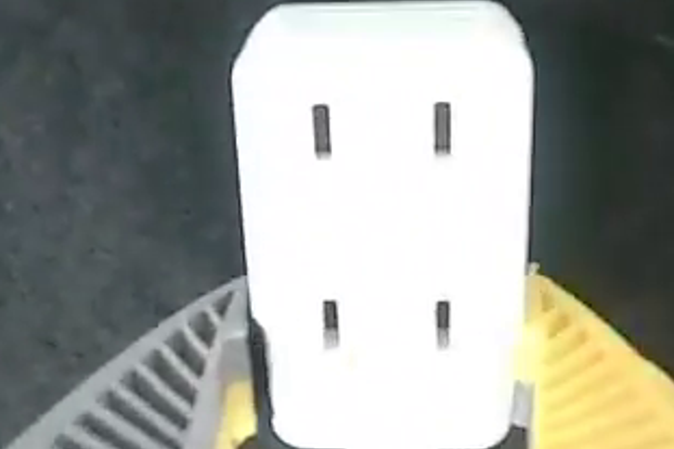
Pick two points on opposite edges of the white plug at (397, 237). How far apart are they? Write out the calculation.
True size ~ 2.9 cm
Endpoints: (244, 241), (528, 235)
Size in the image = sqrt((528 - 244)**2 + (241 - 235)**2) = 284 px
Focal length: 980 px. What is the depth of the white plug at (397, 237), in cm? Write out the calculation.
Distance = focal length * true size / size in the image = 980 * 2.9 / 284 = 10.0 cm
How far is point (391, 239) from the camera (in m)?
0.101
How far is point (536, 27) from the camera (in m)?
0.113
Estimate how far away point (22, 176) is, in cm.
12.2
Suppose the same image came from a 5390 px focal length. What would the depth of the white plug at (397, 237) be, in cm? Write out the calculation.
Distance = focal length * true size / size in the image = 5390 * 2.9 / 284 = 55.0 cm
